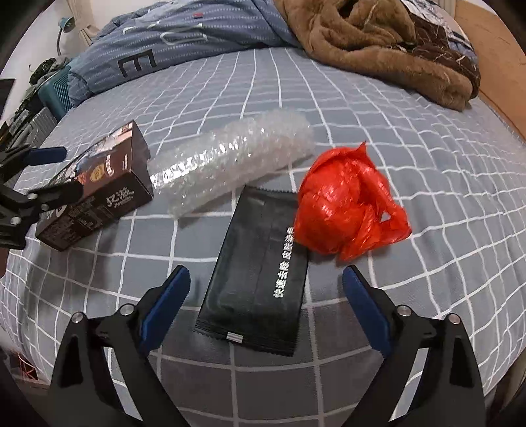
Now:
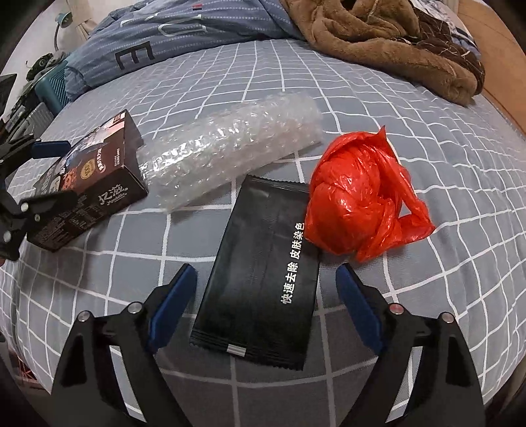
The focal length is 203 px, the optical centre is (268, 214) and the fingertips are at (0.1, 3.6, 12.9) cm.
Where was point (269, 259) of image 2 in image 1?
[264, 259]
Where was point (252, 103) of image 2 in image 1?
[250, 120]
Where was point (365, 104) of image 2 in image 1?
[357, 115]
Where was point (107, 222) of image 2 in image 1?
[116, 225]
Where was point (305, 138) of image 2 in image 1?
[297, 152]
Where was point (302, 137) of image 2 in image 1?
[294, 151]
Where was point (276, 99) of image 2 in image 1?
[271, 117]
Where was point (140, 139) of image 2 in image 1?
[146, 149]
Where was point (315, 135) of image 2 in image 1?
[307, 149]
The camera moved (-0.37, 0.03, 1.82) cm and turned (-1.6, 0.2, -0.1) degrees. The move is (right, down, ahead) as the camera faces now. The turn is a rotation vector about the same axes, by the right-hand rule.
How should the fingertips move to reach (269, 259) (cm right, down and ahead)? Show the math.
Same point in image 1: (264, 259)
Lens distortion: small
With the camera's turn undone = (264, 259) rotated by (1.6, -0.2, 0.1) degrees = (263, 253)
Parallax in x = 263 - 269 = -6 px, too small to triangulate
Depth by eye: about 11.3 cm
Right of the camera = (x - centre x) * depth / focal length = (269 - 268) * 11.3 / 203 = 0.1 cm
Down from the camera = (y - centre y) * depth / focal length = (259 - 214) * 11.3 / 203 = 2.5 cm
From the fingertips = (right, down, depth) - fingertips = (0.1, 2.5, 11.3) - (0.1, 3.6, 12.9) = (0.0, -1.1, -1.6) cm
Between the fingers? maybe
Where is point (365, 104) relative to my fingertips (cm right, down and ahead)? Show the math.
Same point in image 1: (357, 115)
Lens distortion: too large to triangulate
Depth by eye: about 20.8 cm
Right of the camera: about 12.3 cm
Down from the camera: about -13.9 cm
From the fingertips = (right, down, depth) - fingertips = (12.3, -13.9, 20.8) - (0.1, 3.6, 12.9) = (12.2, -17.5, 7.9) cm
Between the fingers? no
